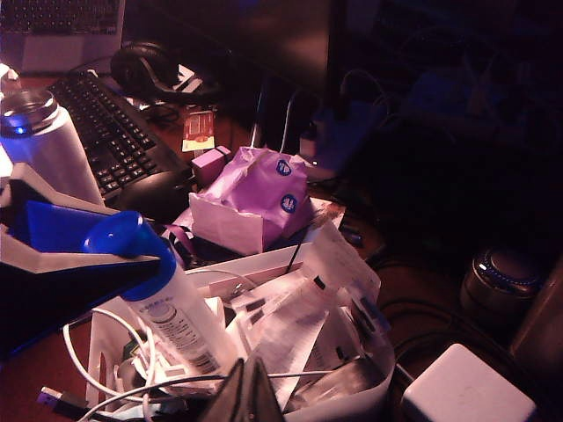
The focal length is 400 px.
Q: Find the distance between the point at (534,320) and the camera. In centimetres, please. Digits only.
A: 34.6
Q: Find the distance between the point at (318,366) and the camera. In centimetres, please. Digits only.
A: 32.9
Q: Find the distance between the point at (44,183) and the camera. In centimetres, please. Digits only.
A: 24.3
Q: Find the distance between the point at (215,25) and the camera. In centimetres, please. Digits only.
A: 66.6
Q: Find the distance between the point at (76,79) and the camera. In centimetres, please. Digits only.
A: 80.0
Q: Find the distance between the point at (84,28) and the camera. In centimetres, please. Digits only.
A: 91.5
